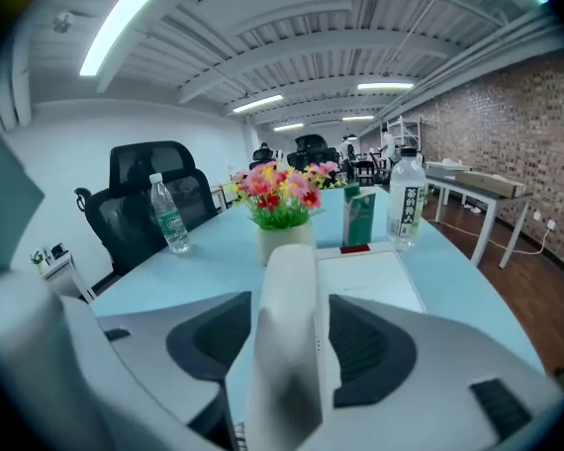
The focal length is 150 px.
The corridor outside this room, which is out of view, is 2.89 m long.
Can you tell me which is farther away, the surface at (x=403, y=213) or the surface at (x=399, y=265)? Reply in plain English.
I think the surface at (x=403, y=213).
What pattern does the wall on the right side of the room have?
It has a brick pattern.
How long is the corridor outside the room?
The corridor outside the room is 2.89 m long.
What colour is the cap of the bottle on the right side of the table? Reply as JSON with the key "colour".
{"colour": "white"}
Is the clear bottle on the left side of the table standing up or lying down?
standing upright
